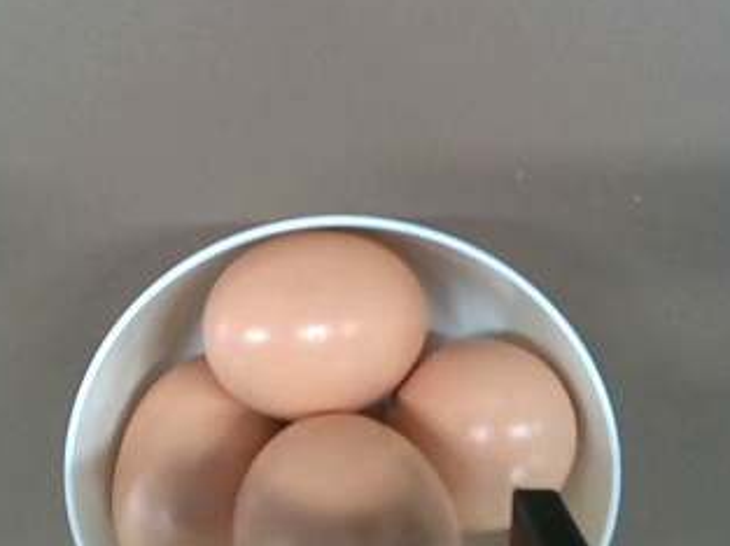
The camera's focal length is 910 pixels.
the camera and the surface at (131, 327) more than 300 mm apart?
No.
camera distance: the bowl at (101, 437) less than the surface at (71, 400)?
Yes.
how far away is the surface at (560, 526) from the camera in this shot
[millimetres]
139 mm.
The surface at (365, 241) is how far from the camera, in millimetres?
197 mm.
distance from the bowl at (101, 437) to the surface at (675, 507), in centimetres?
15.3 cm.
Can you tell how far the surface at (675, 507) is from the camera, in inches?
10.0 in.
